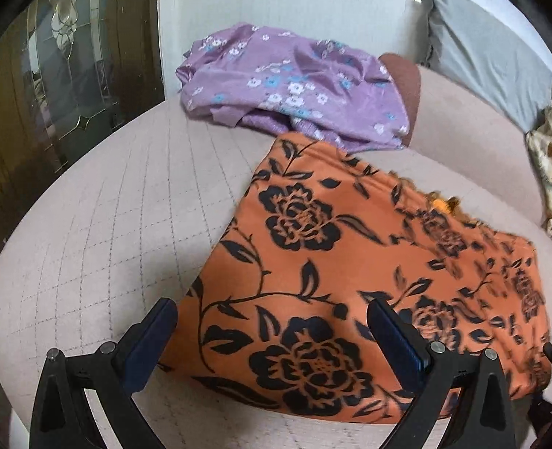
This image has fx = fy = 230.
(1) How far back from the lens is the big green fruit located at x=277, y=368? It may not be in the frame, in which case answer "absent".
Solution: absent
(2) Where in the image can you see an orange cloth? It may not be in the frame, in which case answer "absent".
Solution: x=308, y=258
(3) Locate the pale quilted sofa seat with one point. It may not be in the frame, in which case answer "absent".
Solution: x=106, y=221
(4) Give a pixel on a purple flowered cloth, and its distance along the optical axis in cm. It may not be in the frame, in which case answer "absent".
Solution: x=289, y=86, 31.6 cm
